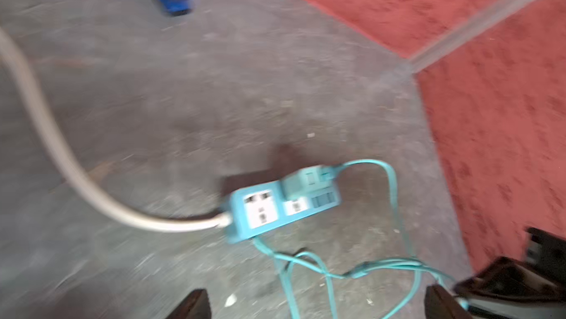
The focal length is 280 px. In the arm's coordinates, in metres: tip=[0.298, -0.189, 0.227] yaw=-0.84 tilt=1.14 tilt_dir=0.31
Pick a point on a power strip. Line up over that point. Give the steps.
Power strip: pixel (267, 210)
Spot straight below the gripper: (149, 306)
Error right in the image ≈ 0.090 m
Error up in the image ≈ 0.088 m
Image right, in the arm's axes = (cos(yaw), sin(yaw)) = (cos(-0.84), sin(-0.84)) = (0.667, -0.745)
Image up, in the arm's axes = (-sin(yaw), cos(yaw)) = (0.745, 0.667)
Move = error right × image right + error up × image up = 0.090 × (0.667, -0.745) + 0.088 × (0.745, 0.667) = (0.126, -0.008) m
New position = tip + move = (0.298, -0.189) + (0.126, -0.008) = (0.424, -0.197) m
Distance to move = √(0.126² + (-0.008)²) = 0.126 m
Lined up already (within 0.02 m)? 0.126 ≥ 0.02, so no
